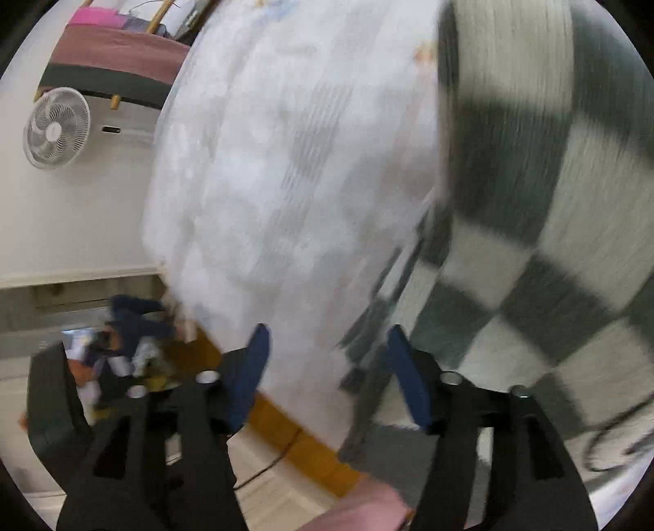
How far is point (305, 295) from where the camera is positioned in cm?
25.1

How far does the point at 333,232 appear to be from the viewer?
22.9 centimetres

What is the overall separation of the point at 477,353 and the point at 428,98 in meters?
0.202

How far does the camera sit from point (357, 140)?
210 mm

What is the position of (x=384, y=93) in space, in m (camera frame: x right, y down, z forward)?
(0.054, -0.158, 0.187)

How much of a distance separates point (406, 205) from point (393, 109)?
3.51 inches

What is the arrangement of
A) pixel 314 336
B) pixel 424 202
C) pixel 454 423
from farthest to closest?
pixel 314 336, pixel 424 202, pixel 454 423

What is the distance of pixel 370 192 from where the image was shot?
0.671 ft

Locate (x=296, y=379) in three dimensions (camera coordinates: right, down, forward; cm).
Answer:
(-3.2, 12.6, 26.3)

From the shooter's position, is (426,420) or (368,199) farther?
(368,199)

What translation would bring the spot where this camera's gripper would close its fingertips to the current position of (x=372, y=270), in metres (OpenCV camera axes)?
(0.038, -0.034, 0.078)

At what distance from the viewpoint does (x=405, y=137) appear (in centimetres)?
18.1

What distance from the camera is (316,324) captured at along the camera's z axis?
0.243m

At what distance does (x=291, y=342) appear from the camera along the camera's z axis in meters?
0.265

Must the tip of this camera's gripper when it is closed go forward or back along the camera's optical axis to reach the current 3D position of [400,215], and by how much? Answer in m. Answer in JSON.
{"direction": "forward", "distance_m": 0.061}

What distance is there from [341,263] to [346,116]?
0.145 meters

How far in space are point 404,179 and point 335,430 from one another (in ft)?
0.836

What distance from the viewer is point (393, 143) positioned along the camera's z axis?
0.188 metres

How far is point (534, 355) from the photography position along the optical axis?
0.123m

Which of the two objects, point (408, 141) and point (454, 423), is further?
point (408, 141)

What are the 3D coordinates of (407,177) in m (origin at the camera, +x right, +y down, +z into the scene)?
(0.065, -0.070, 0.184)

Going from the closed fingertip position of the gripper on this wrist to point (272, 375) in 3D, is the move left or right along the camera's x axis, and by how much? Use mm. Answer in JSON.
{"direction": "left", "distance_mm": 66}

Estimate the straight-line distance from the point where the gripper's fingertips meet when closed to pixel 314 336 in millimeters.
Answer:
120

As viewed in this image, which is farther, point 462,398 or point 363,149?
point 363,149

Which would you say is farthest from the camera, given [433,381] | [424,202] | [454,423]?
[424,202]
